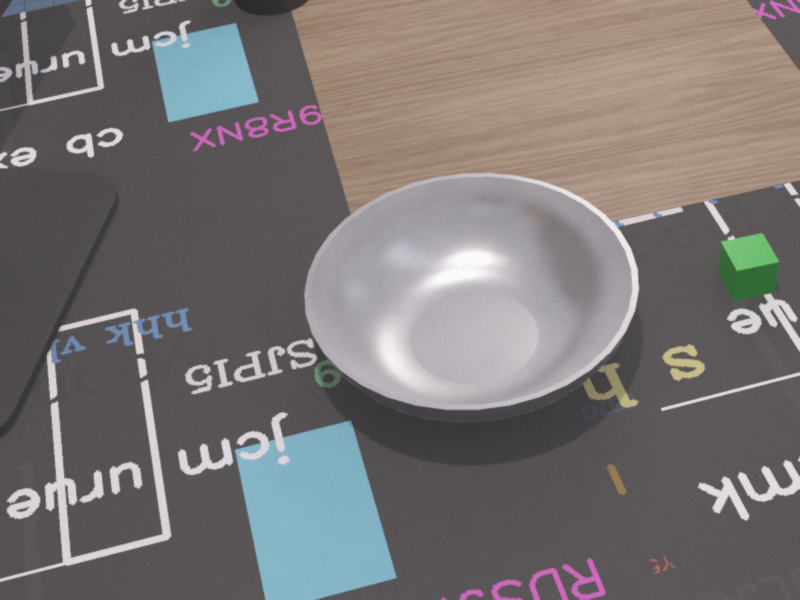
Relative to the camera, is the spot at pixel (440, 49) nearer than the spot at pixel (430, 267)?
[a] Yes
[b] No
b
What's the depth of the block at (748, 267) in this frame?
[a] 14.7 in
[b] 28.0 in
b
Please tell me the depth of the spot at pixel (752, 431) as seen from the camera.
[a] 4.0 in
[b] 26.1 in
[c] 14.0 in
[d] 7.5 in
b
Compared with the spot at pixel (362, 240), is the spot at pixel (482, 576) farther from the camera?
[a] No
[b] Yes
a
The bowl at (471, 296) is it farther from camera than the spot at pixel (733, 568)?
[a] No
[b] Yes
b
